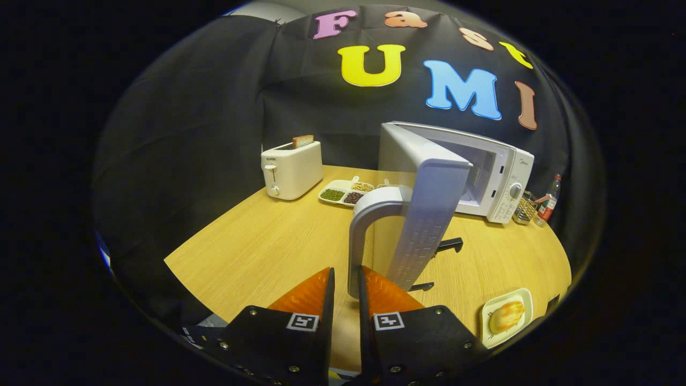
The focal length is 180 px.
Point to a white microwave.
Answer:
(501, 177)

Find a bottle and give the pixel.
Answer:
(549, 201)

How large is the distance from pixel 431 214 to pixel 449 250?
0.953ft

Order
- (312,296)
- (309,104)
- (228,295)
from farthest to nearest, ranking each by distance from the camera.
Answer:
(309,104), (228,295), (312,296)

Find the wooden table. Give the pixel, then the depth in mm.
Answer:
(257, 252), 326 mm

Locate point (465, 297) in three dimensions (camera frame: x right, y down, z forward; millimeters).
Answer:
(207, 196, 207)

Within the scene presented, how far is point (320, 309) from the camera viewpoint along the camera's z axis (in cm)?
8.0

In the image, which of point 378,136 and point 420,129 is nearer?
point 420,129

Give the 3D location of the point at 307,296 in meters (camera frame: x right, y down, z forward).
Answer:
(-0.026, 0.070, 0.094)

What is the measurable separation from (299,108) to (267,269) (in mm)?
815

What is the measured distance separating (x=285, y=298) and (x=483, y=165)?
53.5cm

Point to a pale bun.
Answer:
(506, 316)

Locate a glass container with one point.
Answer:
(525, 209)

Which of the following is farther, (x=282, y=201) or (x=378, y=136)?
(x=378, y=136)

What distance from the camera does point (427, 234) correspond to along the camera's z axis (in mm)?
111

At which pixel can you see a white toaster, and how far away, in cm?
(292, 169), 46.1 cm

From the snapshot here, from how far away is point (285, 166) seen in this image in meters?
0.448

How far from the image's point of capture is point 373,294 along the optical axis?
99 millimetres

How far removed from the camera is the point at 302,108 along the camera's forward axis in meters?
0.735

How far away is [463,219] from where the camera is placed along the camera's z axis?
1.321ft

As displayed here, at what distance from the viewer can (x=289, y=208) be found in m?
0.476

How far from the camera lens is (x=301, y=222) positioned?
421mm

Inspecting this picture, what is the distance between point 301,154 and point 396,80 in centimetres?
56.4
